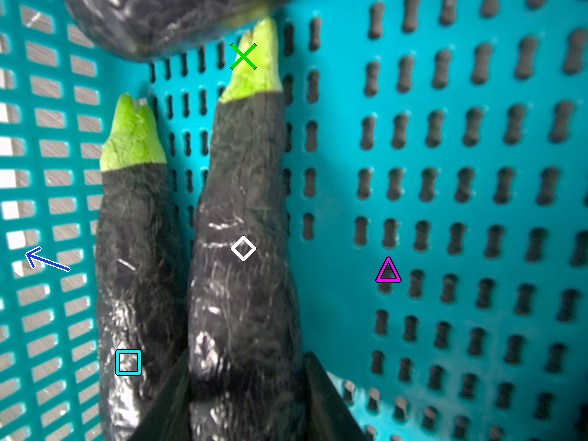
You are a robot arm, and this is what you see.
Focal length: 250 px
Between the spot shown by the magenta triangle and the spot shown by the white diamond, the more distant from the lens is the spot shown by the magenta triangle.
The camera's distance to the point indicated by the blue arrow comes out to 0.08 m.
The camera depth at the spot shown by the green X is 0.08 m.
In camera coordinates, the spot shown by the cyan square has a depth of 0.08 m.
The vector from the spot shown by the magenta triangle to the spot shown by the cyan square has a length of 0.10 m.
